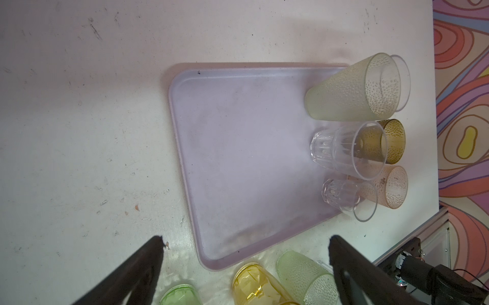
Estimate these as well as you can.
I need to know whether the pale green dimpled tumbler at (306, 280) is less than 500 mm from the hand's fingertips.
yes

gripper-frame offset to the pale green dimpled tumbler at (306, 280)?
8.9 cm right, then 18.0 cm down, then 7.8 cm forward

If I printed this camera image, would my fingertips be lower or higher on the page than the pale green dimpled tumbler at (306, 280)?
higher

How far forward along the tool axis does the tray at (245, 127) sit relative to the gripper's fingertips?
~19.1 cm

